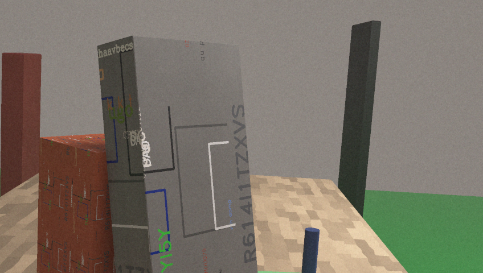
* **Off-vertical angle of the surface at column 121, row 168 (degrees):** 0
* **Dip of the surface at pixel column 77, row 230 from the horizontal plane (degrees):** 90
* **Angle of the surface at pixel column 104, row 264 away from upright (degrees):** 0
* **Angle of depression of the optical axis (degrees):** 8
